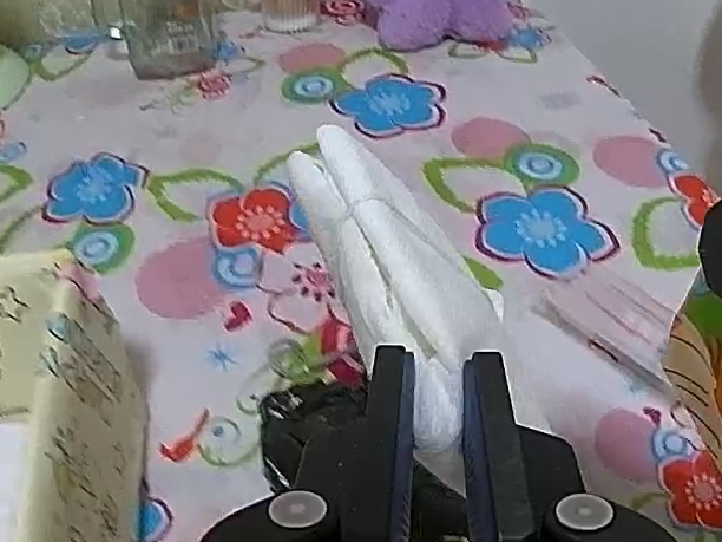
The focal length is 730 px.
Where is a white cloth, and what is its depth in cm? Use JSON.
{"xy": [405, 285], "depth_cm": 13.6}
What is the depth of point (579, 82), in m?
0.57
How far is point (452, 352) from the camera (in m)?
0.13
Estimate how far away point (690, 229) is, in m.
0.42
